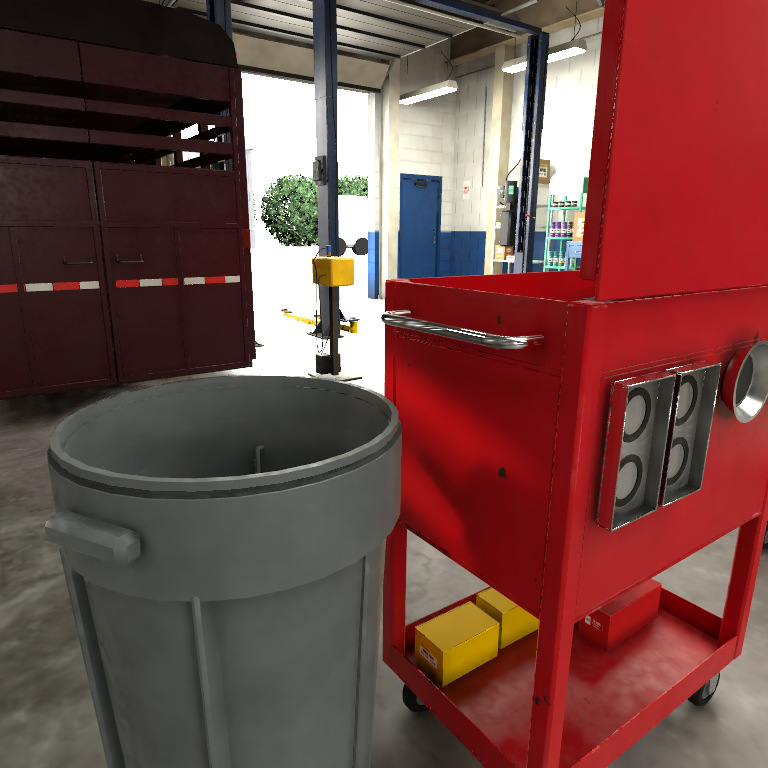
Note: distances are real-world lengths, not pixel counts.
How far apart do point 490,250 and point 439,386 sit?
8.693 m

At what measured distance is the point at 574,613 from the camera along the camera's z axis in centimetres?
88.0

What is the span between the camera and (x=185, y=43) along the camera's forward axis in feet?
10.709

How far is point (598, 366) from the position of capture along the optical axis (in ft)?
2.547

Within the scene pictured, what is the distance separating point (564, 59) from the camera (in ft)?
26.028

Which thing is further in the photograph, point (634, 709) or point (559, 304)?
point (634, 709)

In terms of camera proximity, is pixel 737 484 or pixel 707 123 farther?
pixel 737 484

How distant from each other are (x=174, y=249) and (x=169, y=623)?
3094 mm

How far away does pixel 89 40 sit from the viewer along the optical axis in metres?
3.003

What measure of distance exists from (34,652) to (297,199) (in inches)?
1725.91

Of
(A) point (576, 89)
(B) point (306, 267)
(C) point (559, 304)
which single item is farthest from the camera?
(B) point (306, 267)

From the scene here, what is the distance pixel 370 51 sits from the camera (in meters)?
7.944

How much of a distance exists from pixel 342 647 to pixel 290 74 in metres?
8.601

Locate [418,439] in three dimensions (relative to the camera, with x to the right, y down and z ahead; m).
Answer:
(0.066, 0.106, 1.096)

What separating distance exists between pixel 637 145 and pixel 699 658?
1.206 meters

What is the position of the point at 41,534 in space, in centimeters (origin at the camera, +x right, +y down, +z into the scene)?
(-128.7, 56.6, 215.2)

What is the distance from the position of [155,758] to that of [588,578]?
705 mm

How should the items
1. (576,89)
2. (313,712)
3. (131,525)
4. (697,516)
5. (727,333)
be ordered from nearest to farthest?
(131,525) < (313,712) < (727,333) < (697,516) < (576,89)

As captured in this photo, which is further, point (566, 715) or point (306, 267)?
point (306, 267)

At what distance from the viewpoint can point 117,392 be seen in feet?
13.244

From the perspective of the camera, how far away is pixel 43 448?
2.996m

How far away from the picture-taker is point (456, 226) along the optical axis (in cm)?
1016.6

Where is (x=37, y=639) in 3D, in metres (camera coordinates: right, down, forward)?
(-0.969, 0.715, 1.601)
